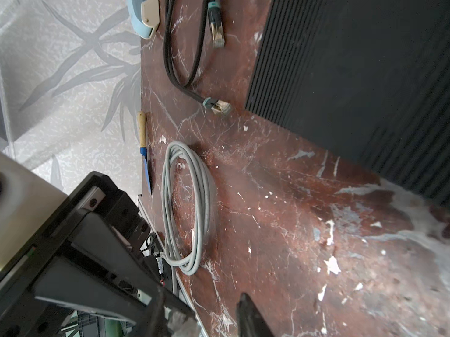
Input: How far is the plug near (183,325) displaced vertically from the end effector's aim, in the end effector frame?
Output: Down 0.015 m.
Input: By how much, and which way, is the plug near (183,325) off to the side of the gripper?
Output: Left 0.006 m.
